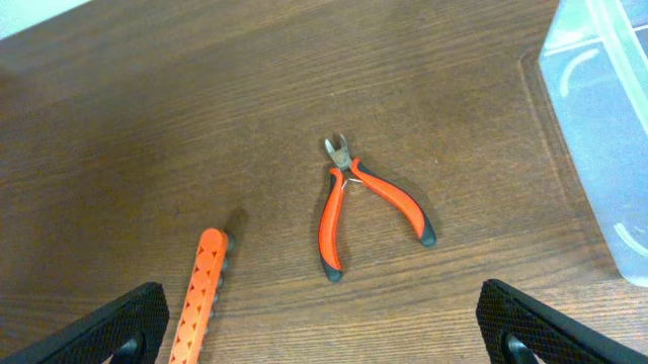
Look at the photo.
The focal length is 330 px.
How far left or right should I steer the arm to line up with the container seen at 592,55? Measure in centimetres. right by 13.2
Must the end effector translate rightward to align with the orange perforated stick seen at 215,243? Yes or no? No.
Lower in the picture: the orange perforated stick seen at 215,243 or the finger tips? The finger tips.
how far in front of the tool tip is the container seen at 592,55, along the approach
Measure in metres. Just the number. 0.100
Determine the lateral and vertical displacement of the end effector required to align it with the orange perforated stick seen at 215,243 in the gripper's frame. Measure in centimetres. left by 8.4 and down by 8.0
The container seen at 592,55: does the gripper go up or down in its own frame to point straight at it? up
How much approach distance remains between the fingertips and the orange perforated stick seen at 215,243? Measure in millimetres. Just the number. 135
